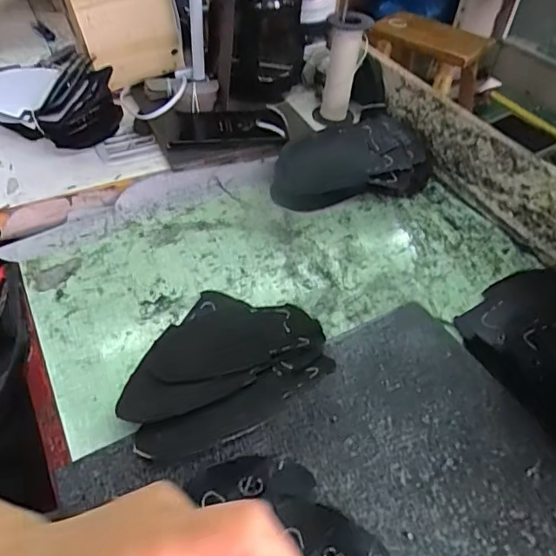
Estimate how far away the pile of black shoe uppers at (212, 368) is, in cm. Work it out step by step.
Endpoints: (135, 452), (316, 319)
Physical span: about 19.7 cm
Span in pixels = sqrt((316 - 135)^2 + (452 - 319)^2) = 225 px
Focal length: about 500 px
Distance = focal length * physical span / span in pixels = 500 * 19.7 / 225 = 43.8 cm
